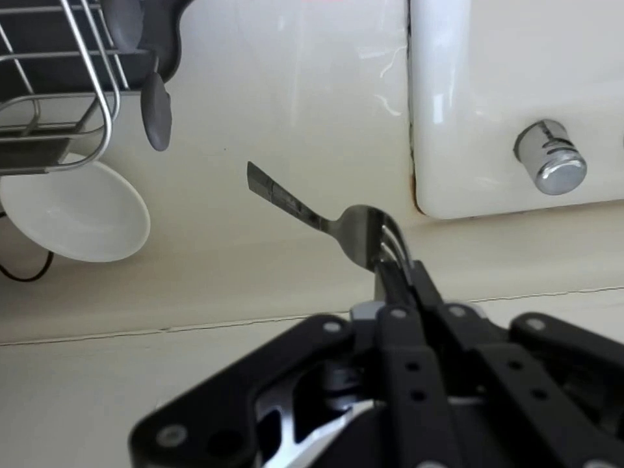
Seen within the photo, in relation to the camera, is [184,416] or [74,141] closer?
[184,416]

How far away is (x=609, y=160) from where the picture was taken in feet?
1.454

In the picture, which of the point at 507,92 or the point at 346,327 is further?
the point at 507,92

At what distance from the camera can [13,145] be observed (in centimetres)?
35.7

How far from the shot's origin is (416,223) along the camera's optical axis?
50.1cm

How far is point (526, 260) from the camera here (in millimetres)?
469

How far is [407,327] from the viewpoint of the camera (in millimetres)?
119

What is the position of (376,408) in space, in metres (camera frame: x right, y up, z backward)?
(0.013, -0.035, -0.095)

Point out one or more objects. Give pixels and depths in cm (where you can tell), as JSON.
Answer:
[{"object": "white dish", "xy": [77, 212], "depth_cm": 48.8}, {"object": "dish rack", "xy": [25, 97], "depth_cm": 36.6}, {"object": "chrome knob", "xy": [550, 155], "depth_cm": 38.5}, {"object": "fork", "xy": [361, 234]}]

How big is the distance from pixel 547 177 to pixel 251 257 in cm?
30.1

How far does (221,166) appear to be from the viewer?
0.462 metres

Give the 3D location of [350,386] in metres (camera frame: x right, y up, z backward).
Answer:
(0.010, -0.040, -0.123)

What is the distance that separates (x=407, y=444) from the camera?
0.073 m

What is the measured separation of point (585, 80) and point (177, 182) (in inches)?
14.81

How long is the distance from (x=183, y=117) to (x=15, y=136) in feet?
0.426

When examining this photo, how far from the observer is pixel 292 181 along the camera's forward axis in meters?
0.473

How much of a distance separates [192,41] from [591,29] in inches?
12.29

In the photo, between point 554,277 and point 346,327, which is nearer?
point 346,327
